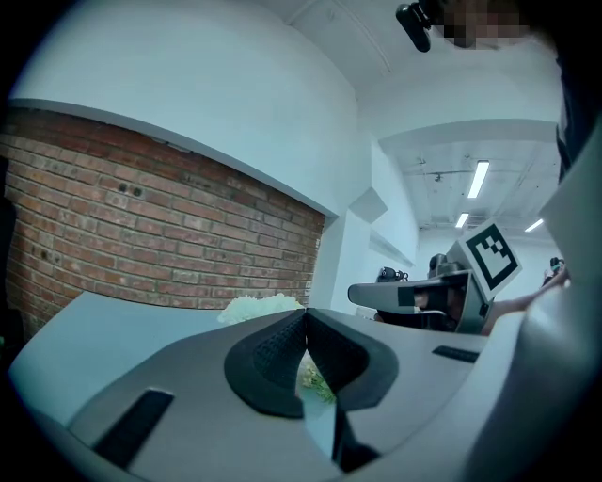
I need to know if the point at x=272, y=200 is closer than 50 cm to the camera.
nope
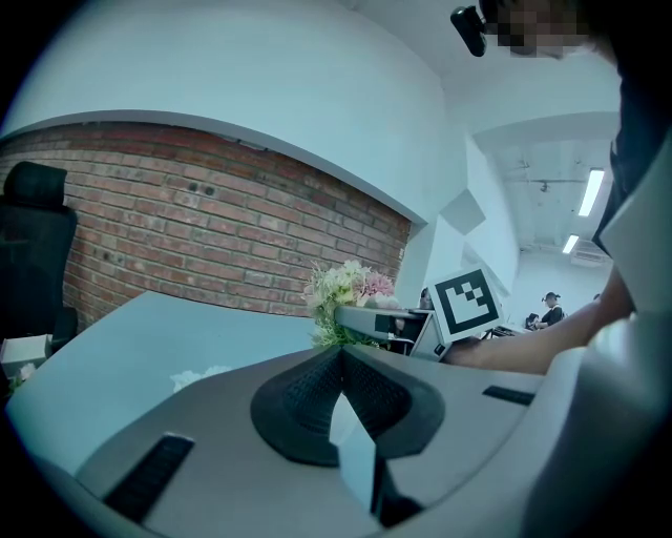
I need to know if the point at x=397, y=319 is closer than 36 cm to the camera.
yep
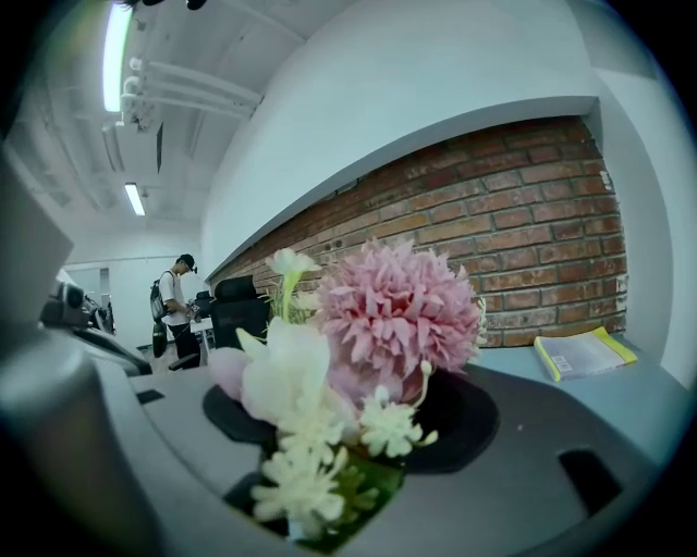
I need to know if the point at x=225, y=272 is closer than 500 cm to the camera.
yep
